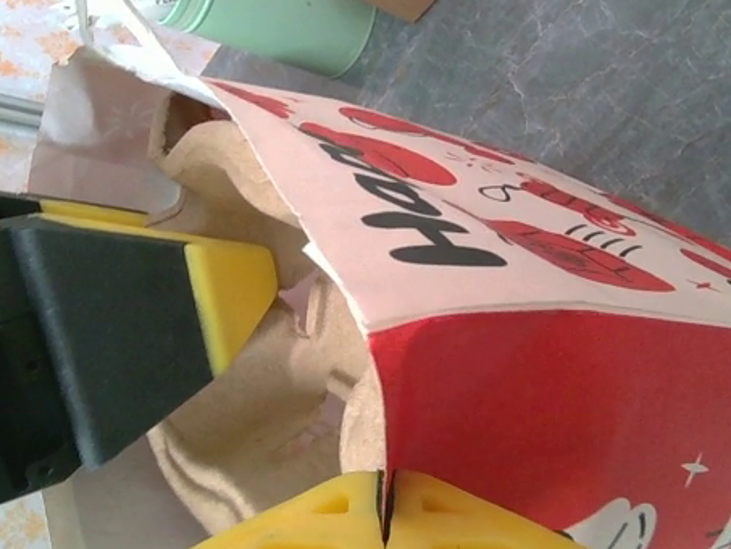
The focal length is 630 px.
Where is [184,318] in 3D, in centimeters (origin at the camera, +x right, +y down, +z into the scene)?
(-4.4, 1.1, 15.6)

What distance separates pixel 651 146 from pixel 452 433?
0.921 feet

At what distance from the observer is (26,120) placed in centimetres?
89.2

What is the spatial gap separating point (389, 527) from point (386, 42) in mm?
490

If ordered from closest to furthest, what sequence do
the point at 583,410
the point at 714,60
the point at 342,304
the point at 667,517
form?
the point at 583,410 < the point at 667,517 < the point at 342,304 < the point at 714,60

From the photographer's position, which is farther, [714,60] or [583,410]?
[714,60]

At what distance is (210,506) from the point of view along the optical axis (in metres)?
0.169

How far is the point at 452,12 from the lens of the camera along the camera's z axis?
1.478 feet

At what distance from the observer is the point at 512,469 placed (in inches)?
3.91

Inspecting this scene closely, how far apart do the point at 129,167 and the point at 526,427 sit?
18.3 centimetres

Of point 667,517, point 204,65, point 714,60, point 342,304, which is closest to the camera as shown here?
point 667,517

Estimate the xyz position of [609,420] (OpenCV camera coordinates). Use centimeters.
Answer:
(4.3, 2.6, 10.9)

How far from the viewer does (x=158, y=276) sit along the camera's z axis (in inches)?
5.97

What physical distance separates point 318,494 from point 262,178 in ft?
0.300

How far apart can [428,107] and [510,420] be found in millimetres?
397

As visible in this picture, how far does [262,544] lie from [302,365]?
4.84 inches

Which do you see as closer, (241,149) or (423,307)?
(423,307)

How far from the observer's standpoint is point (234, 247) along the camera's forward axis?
0.554ft

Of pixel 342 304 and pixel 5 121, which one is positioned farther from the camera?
pixel 5 121

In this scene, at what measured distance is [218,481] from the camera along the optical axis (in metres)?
0.168

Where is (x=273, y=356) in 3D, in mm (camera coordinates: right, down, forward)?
(-27, 24, 191)

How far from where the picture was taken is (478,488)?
0.097m

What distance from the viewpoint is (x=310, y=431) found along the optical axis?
0.616ft
